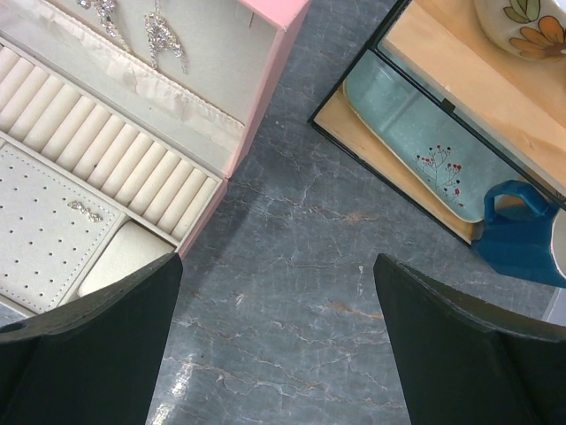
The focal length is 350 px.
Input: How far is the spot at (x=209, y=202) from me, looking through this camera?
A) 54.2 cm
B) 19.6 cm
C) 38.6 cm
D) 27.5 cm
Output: D) 27.5 cm
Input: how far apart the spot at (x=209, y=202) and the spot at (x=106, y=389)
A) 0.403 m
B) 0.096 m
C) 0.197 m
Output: C) 0.197 m
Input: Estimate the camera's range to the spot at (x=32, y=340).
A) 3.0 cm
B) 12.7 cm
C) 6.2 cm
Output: C) 6.2 cm
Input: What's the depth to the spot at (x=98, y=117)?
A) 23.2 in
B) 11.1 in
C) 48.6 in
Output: B) 11.1 in
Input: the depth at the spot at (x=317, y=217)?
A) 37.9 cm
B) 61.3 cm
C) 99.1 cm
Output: A) 37.9 cm
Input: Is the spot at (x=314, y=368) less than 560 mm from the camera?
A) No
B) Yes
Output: B) Yes
